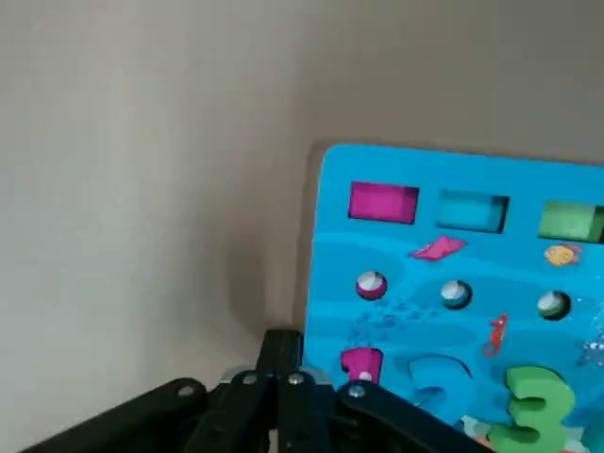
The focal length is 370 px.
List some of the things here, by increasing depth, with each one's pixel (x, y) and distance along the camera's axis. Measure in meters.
blue puzzle board: [473, 281], 0.139 m
green number three: [539, 404], 0.144 m
pink number one: [364, 363], 0.147 m

